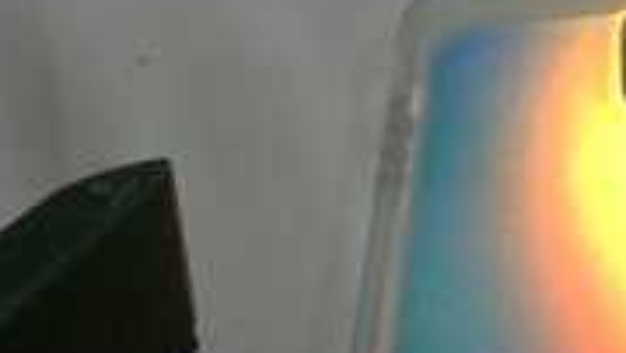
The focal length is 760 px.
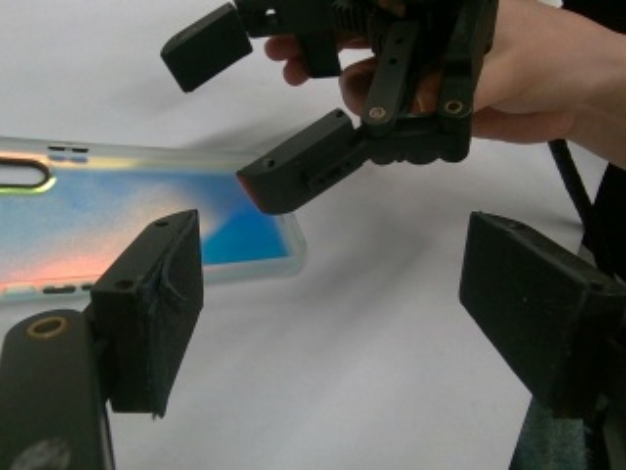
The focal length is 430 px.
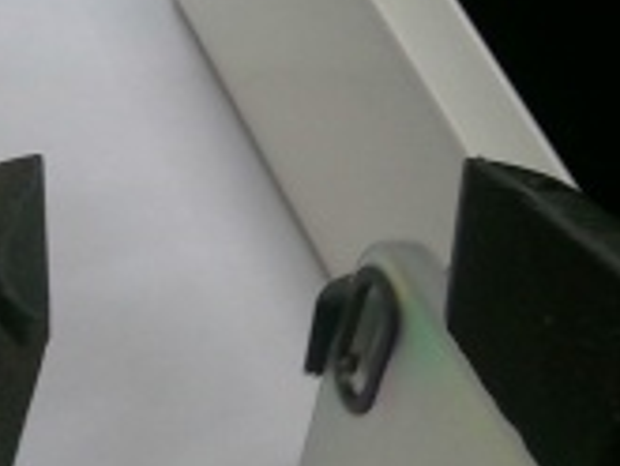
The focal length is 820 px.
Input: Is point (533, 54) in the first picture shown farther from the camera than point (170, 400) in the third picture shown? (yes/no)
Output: No
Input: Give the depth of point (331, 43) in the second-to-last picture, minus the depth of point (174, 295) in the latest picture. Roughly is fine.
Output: -5 inches
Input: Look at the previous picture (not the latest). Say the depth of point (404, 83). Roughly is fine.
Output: Around 6 inches
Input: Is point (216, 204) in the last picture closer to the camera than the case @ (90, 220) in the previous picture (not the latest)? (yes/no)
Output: No
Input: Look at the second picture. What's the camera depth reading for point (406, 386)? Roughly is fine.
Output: Around 8 inches
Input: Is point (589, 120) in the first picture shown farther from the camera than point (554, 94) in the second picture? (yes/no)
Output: No
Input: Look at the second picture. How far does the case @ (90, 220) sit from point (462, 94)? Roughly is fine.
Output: Around 6 inches
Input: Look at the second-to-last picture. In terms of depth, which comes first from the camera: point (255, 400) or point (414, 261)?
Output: Point (255, 400)
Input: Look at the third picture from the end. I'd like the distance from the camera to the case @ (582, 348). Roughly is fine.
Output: Around 5 inches
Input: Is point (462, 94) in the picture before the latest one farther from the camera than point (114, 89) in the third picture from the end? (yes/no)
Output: No
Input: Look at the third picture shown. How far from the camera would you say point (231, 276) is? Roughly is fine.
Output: Around 14 inches
